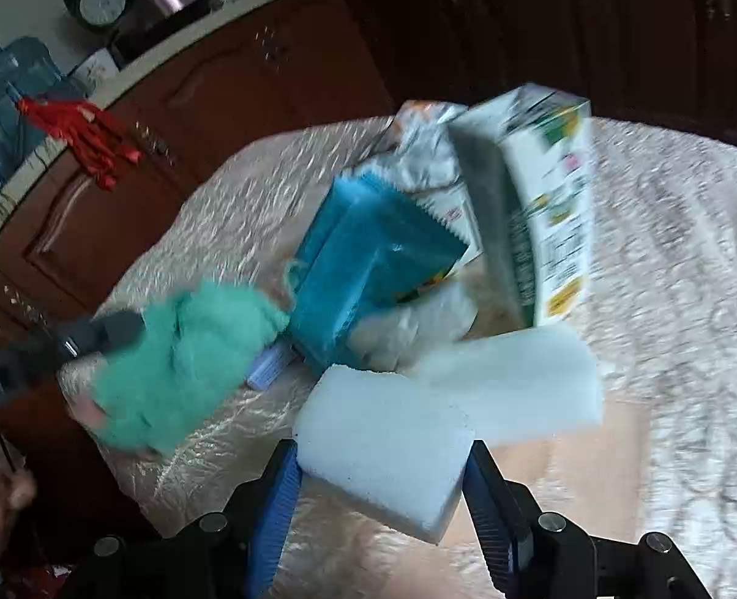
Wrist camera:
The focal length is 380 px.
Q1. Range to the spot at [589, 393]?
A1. It's 11.7 centimetres away.

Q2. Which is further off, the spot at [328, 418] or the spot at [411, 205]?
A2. The spot at [411, 205] sits farther back.

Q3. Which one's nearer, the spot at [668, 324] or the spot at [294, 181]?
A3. The spot at [668, 324] sits closer.

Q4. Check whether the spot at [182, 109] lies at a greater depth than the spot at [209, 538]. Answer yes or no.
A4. Yes

